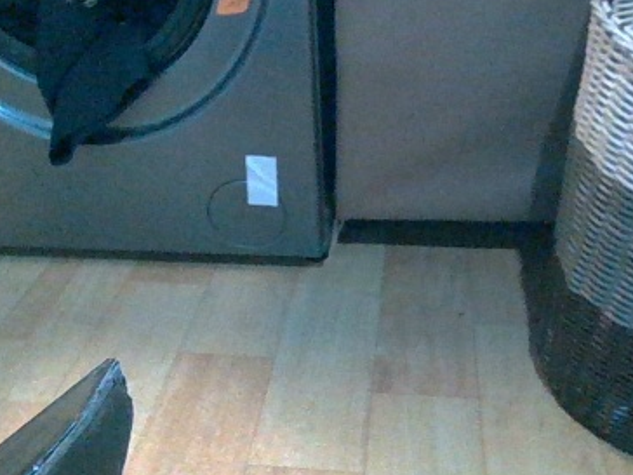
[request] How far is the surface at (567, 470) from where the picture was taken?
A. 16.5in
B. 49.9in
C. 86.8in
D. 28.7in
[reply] D
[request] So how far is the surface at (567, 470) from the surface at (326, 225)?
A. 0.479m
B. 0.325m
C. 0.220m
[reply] A
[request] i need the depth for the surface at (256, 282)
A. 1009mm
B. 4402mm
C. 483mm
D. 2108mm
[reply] A
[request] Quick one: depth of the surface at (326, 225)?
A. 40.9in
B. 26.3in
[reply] A
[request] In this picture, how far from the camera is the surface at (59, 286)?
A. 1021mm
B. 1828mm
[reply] A
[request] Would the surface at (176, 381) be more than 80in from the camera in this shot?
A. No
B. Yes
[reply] A
